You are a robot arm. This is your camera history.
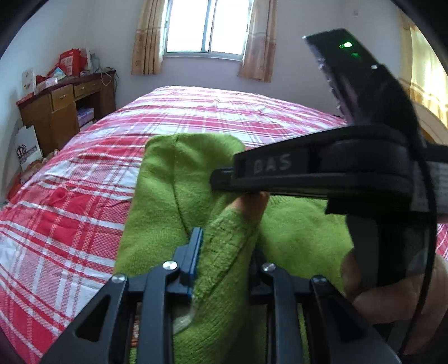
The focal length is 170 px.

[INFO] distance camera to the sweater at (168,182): 0.153 m
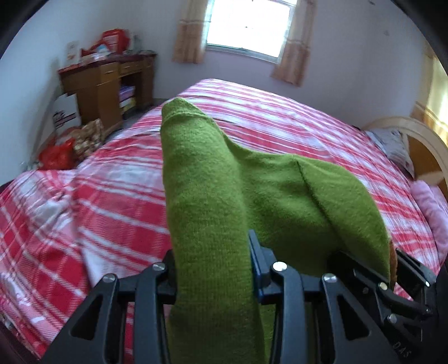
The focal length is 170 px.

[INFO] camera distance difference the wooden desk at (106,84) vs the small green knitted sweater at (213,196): 0.937 m
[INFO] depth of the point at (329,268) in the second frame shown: 0.111 m
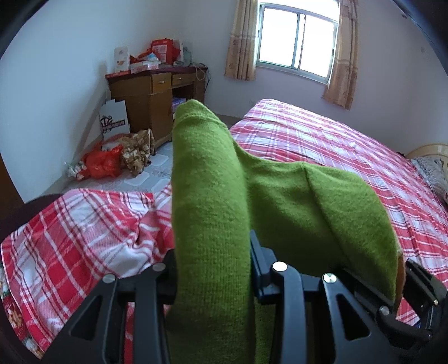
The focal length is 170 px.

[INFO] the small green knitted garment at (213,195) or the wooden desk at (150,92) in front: The small green knitted garment
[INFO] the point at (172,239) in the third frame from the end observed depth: 0.114 m
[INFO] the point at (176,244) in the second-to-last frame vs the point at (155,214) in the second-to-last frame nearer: The point at (176,244) in the second-to-last frame
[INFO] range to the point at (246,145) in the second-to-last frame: 0.410 m
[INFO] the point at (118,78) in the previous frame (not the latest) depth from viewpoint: 1.141 m
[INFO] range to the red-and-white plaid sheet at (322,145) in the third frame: 0.562 m
